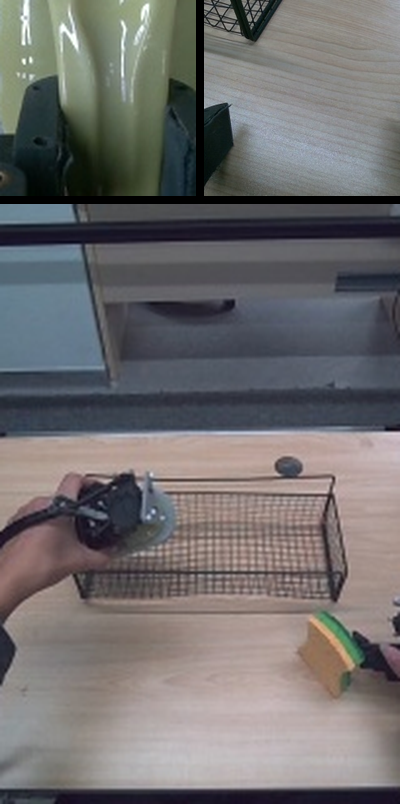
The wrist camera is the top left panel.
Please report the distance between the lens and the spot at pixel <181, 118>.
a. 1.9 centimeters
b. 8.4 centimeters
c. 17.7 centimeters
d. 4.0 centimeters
b
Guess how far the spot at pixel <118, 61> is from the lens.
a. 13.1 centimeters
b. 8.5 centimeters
b
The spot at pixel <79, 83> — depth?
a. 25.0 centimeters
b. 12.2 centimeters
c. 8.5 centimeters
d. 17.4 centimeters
c
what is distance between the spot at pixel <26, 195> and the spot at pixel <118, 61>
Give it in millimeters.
32 millimeters
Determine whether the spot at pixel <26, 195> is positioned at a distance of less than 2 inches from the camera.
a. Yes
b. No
b
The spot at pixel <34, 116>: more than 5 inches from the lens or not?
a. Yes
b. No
b
